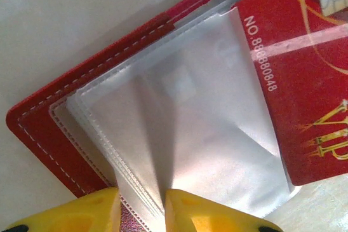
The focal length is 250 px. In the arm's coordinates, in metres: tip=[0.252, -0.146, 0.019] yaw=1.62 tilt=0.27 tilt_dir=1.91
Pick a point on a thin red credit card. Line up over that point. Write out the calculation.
Thin red credit card: pixel (303, 82)
Going straight down, the gripper lands at: (142, 201)
Offset right in the picture ≈ 0.051 m
Offset up in the picture ≈ 0.045 m
Picture right, in the arm's axes = (cos(yaw), sin(yaw)) = (cos(1.62), sin(1.62)) = (-0.049, 0.999)
Picture up, in the arm's axes = (-sin(yaw), cos(yaw)) = (-0.999, -0.049)
Move = offset right × picture right + offset up × picture up = 0.051 × (-0.049, 0.999) + 0.045 × (-0.999, -0.049) = (-0.047, 0.049) m
New position = tip + move = (0.252, -0.146) + (-0.047, 0.049) = (0.205, -0.097) m
Length of the move = √((-0.047)² + 0.049²) = 0.068 m
Lined up to begin with (within 0.02 m)? 0.068 ≥ 0.02, so no
